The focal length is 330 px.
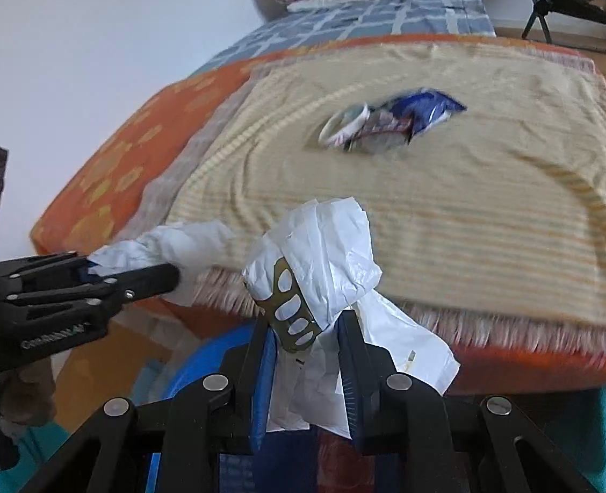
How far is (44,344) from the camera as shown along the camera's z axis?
105mm

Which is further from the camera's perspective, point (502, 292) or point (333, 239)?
point (502, 292)

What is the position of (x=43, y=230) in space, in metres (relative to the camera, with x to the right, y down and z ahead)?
(-0.595, -0.030, 0.587)

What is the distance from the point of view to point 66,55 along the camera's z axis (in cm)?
63.1

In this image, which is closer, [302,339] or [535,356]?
[302,339]

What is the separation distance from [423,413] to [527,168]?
11.05 inches

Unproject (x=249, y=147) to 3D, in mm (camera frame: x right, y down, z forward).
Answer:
(-69, -126, 404)

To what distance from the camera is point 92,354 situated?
699mm

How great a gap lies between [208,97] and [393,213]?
0.569 meters

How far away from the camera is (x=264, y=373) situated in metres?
0.086

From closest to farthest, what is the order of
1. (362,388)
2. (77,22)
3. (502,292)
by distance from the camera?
(362,388)
(502,292)
(77,22)

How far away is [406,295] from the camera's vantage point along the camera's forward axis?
219 millimetres

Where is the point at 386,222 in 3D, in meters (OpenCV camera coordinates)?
(0.068, -0.020, 0.265)

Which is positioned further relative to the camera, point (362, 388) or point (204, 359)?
point (204, 359)

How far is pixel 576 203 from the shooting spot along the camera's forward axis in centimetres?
20.8

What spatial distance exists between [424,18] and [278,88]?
0.545 m

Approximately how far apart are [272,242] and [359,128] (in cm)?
26.1

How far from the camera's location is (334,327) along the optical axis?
10.8 cm

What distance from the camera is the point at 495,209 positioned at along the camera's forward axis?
23.6 cm

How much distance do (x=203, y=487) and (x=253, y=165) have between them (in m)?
0.359

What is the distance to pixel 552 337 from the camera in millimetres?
167

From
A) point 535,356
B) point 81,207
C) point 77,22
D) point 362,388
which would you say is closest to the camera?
point 362,388

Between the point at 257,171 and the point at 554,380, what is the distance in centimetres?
35.2
